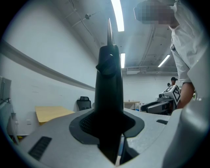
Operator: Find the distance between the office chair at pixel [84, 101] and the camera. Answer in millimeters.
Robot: 1625 millimeters
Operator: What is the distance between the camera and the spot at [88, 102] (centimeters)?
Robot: 174.5 centimeters
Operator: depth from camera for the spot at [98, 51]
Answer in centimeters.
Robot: 230.8 centimeters
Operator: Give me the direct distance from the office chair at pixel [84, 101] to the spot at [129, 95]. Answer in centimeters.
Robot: 336.8 centimeters
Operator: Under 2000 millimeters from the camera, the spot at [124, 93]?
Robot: nope
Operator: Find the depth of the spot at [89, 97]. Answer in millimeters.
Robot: 2220 millimeters
